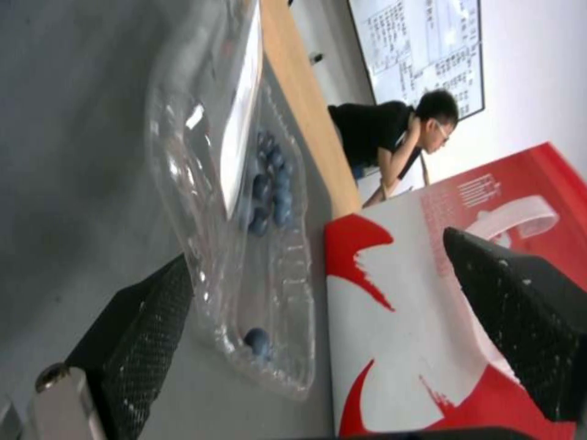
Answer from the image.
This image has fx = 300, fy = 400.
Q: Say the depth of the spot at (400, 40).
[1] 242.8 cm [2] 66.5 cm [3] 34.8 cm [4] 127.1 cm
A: [1]
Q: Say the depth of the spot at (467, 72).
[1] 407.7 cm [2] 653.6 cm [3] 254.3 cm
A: [3]
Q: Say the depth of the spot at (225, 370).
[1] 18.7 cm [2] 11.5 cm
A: [1]
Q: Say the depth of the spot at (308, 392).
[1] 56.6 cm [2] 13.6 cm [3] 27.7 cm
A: [3]
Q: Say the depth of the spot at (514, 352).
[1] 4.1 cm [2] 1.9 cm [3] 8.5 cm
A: [3]
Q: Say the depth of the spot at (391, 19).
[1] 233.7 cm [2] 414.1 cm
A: [1]
